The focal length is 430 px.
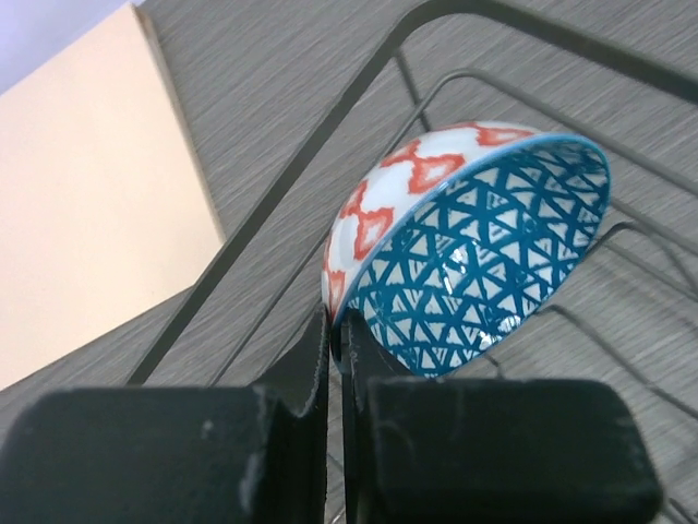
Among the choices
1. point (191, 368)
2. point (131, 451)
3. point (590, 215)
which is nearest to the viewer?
point (131, 451)

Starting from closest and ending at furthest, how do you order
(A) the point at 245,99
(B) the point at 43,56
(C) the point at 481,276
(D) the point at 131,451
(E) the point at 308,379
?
1. (D) the point at 131,451
2. (E) the point at 308,379
3. (C) the point at 481,276
4. (A) the point at 245,99
5. (B) the point at 43,56

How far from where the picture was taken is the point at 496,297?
0.191m

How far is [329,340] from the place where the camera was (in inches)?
4.90

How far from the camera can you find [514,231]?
179mm

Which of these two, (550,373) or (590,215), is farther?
(550,373)

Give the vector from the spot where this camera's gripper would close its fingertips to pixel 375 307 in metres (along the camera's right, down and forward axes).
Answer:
(0.014, 0.000, 0.032)

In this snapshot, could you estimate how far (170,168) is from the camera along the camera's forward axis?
12.04 inches

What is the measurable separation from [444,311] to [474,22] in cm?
18.5

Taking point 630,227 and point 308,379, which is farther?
point 630,227

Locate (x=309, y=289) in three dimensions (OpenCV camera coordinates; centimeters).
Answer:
(-2.5, 1.5, 26.1)

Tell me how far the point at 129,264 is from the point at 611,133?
31.4 centimetres

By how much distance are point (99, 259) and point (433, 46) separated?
27.4 centimetres

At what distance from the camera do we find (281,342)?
0.852 feet

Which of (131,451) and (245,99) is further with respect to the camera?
(245,99)

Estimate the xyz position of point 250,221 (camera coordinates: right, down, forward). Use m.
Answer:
(-0.065, -0.028, 0.281)

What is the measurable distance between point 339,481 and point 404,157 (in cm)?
18.7

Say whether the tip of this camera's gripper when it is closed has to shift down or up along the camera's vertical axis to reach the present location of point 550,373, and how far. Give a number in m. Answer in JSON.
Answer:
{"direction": "down", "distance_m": 0.036}

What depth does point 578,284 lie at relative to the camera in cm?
21.5

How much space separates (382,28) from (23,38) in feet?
0.942

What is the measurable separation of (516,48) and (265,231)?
0.614ft

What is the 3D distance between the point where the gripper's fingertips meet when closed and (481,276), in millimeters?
75

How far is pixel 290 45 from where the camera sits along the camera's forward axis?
29.8 cm

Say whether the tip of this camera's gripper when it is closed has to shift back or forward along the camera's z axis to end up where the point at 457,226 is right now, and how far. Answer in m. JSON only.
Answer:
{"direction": "forward", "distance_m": 0.032}

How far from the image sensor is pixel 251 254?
278mm

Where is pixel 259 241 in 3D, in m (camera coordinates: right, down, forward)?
(-0.059, -0.015, 0.278)

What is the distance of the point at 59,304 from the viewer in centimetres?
31.8
